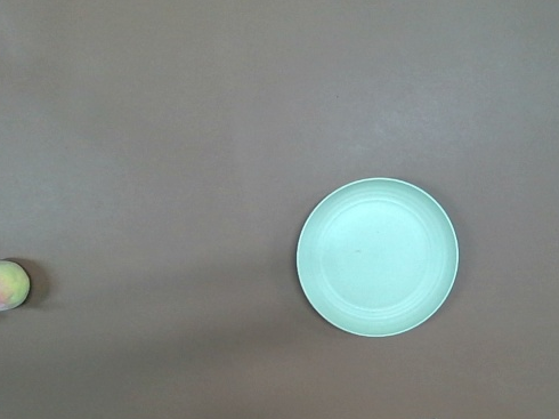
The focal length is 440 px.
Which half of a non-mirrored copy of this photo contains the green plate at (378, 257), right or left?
right
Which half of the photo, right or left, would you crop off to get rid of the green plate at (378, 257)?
right
